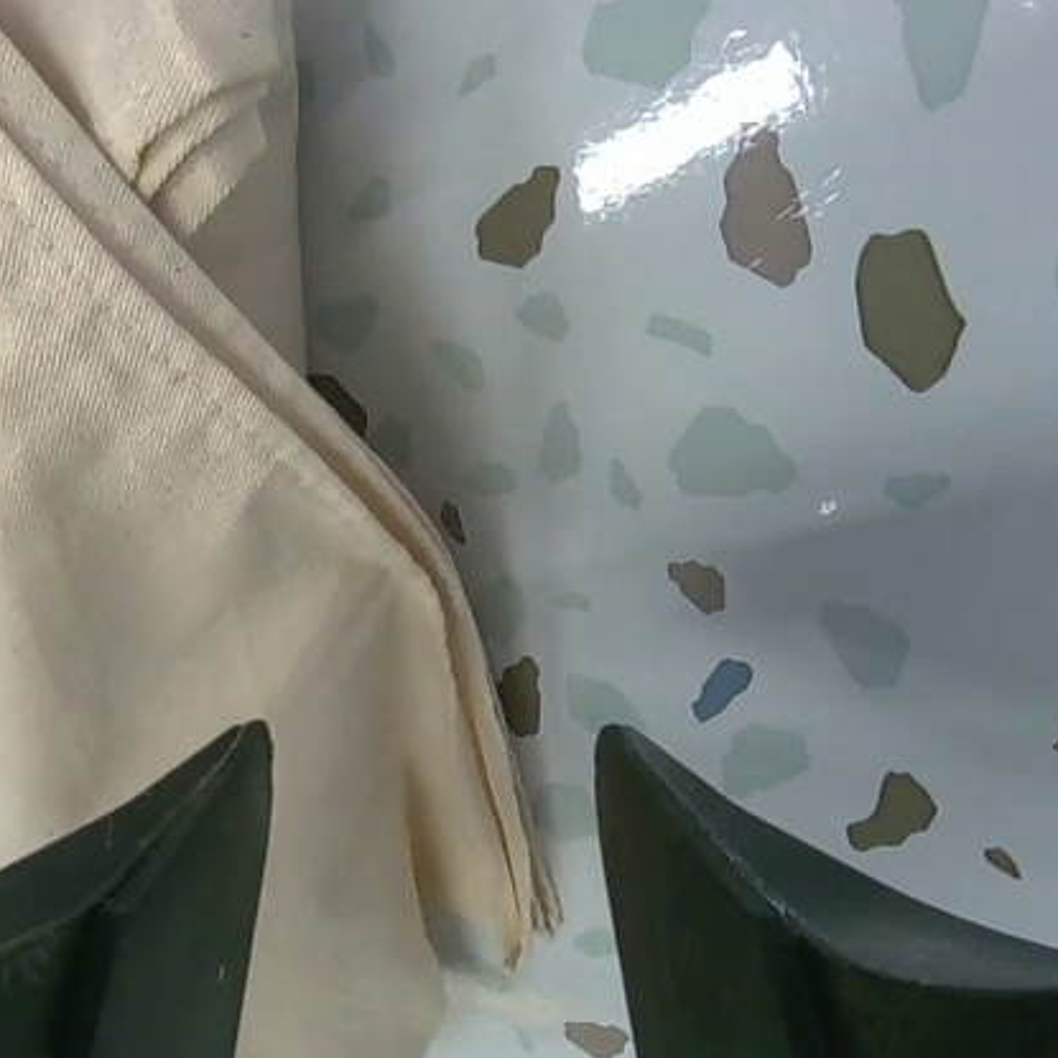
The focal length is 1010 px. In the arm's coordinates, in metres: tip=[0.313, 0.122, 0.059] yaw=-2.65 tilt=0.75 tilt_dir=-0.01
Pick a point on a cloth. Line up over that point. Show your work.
Cloth: pixel (59, 534)
Going straight down, the gripper lands at: (606, 617)
Offset right in the picture ≈ -0.069 m
Offset up in the picture ≈ 0.019 m
Picture right, in the arm's axes = (cos(yaw), sin(yaw)) = (cos(-2.65), sin(-2.65)) = (-0.882, -0.472)
Picture up, in the arm's axes = (-sin(yaw), cos(yaw)) = (0.472, -0.882)
Move = offset right · picture right + offset up · picture up = -0.069 · (-0.882, -0.472) + 0.019 · (0.472, -0.882) = (0.070, 0.016) m
Goal = tip + move = (0.313, 0.122) + (0.070, 0.016) = (0.383, 0.138) m
Length of the move = √(0.070² + 0.016²) = 0.072 m
Lined up already (within 0.02 m)? 0.072 ≥ 0.02, so no
